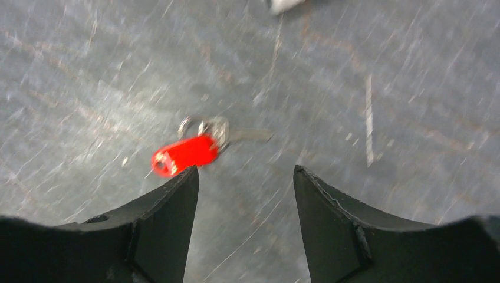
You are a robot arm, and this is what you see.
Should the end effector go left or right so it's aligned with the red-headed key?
left
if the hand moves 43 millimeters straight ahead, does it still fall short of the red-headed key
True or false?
false
